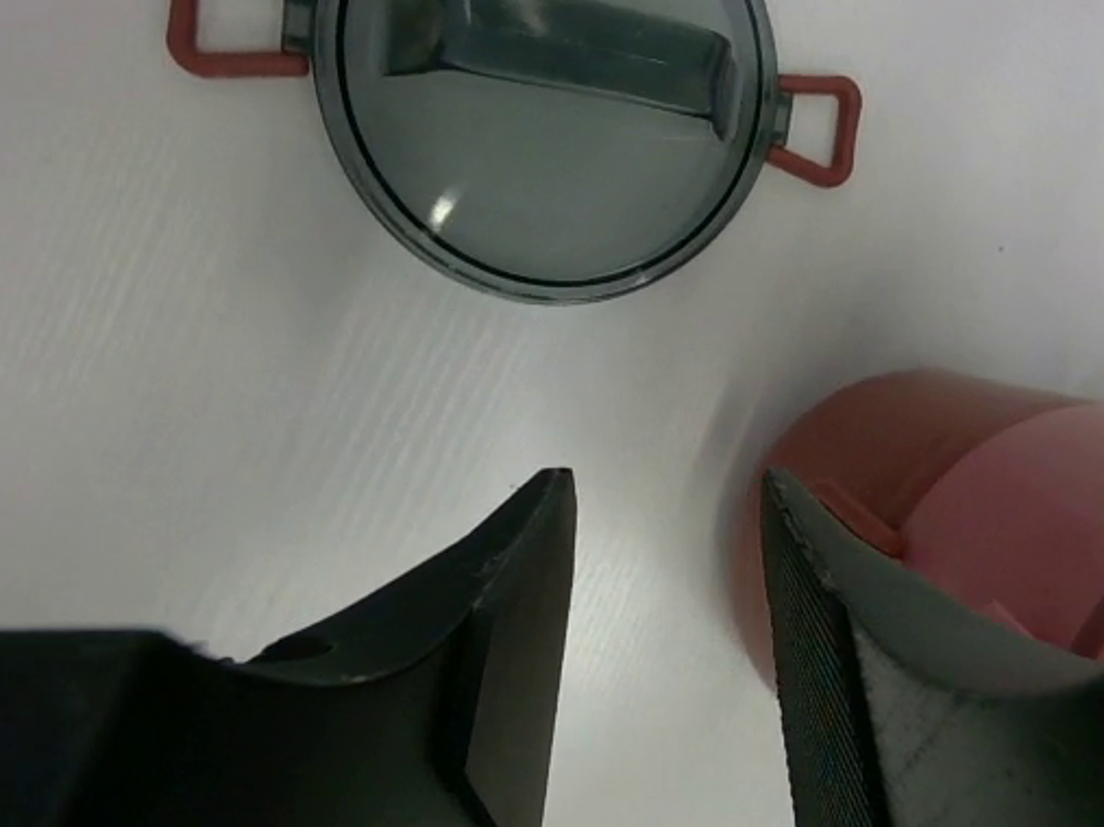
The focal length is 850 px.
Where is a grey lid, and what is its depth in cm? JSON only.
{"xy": [545, 53], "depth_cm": 22.2}
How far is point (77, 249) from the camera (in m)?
0.237
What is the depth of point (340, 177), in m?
0.256
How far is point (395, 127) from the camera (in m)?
0.248
